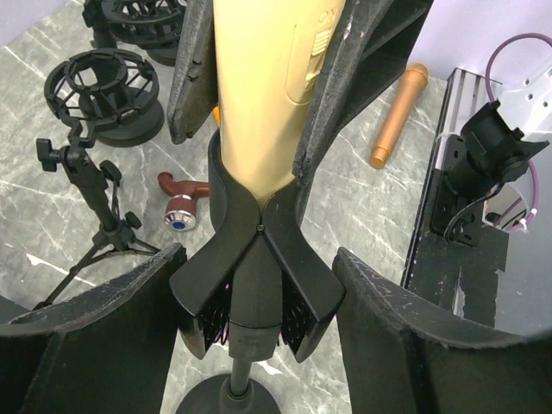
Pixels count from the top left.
> Is the surface at (x=312, y=310) set back farther from the camera than the surface at (x=469, y=186)?
No
> How far into the scene is the surface at (x=57, y=52), counting from the camera? Give it in meters. Roughly is fine.
0.61
> Less than 0.04 m from the camera: is that where the surface at (x=50, y=335) is?
No
> What's the camera's distance to the surface at (x=31, y=244)? Give it in meters. Roughly is fine.
0.44
> Is it the surface at (x=7, y=204) or the surface at (x=99, y=109) that's closer to the camera?
surface at (x=99, y=109)
